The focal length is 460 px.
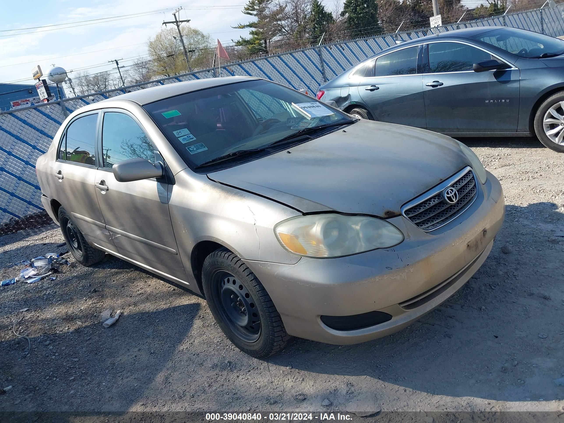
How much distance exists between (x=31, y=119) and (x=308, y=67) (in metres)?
8.45

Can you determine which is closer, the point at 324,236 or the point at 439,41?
the point at 324,236

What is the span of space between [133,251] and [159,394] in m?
1.40

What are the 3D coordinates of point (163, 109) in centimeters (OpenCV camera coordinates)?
(-92, -79, 360)

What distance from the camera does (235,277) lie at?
9.37ft

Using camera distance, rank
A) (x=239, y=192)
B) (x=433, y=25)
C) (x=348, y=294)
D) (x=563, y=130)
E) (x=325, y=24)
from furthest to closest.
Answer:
(x=325, y=24) > (x=433, y=25) > (x=563, y=130) > (x=239, y=192) > (x=348, y=294)

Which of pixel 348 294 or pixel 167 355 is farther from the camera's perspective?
pixel 167 355

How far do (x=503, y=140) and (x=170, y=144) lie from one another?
5253mm

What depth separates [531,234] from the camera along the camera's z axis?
12.7 ft

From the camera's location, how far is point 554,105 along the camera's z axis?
5414 millimetres

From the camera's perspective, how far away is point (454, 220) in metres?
2.71

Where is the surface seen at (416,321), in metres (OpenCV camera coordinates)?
(0.82, 0.67, 2.82)

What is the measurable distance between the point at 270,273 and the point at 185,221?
0.81 m

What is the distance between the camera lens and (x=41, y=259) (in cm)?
564

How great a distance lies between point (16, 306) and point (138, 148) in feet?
7.61

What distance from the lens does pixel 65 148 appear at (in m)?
4.74

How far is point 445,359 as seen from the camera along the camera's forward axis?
2.70 m

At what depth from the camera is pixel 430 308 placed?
102 inches

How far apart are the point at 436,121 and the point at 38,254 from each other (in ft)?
18.8

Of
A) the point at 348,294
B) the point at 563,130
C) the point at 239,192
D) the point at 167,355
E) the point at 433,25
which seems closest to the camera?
the point at 348,294

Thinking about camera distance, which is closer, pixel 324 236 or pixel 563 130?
pixel 324 236

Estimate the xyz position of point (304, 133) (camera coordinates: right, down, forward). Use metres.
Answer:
(0.17, -0.61, 3.61)

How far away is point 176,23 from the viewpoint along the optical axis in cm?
5784
